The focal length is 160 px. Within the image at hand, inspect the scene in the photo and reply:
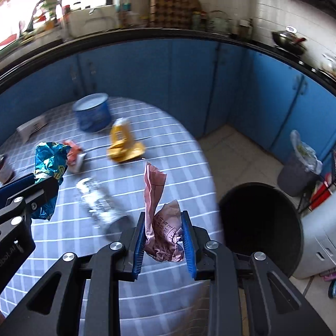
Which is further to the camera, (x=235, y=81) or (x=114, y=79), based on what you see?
(x=235, y=81)

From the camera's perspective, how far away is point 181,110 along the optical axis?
82.8cm

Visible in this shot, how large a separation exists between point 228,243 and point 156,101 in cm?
62.8

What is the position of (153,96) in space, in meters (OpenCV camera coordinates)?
(-0.059, -0.312, 0.642)

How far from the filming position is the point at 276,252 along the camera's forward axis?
0.282 metres

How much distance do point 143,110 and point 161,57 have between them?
378mm

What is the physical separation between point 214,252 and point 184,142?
0.211m

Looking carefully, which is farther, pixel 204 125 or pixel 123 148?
pixel 204 125

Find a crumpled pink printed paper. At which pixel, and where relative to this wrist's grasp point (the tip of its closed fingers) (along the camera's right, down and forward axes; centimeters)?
(161, 227), offset (-0.2, -0.3, -2.6)

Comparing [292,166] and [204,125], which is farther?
[204,125]

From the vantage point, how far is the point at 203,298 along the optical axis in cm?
12.3

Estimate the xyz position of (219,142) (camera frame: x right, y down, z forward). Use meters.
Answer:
(0.400, -0.202, 1.182)

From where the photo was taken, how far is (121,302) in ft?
0.375

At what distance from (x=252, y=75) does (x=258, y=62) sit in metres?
0.119

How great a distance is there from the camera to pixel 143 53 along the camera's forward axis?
0.468 m

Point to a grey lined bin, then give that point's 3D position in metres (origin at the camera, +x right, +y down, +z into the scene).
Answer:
(298, 171), at (0.811, 0.006, 0.743)

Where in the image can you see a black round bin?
[259,227]

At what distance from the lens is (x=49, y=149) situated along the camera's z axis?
0.117 meters

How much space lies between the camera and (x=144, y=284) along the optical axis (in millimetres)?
129

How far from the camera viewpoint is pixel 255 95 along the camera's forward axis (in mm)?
963
